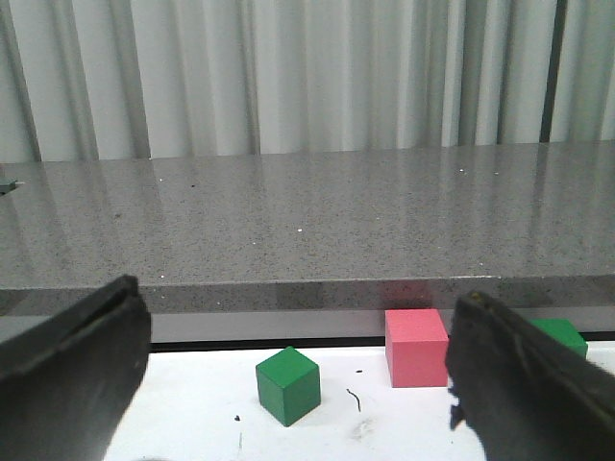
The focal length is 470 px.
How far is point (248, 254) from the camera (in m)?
0.636
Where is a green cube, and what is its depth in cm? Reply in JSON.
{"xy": [286, 376], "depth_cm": 47.3}
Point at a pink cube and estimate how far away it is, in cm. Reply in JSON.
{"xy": [417, 338], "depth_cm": 50.1}
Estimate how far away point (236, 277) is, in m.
0.576
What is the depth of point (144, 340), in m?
0.098
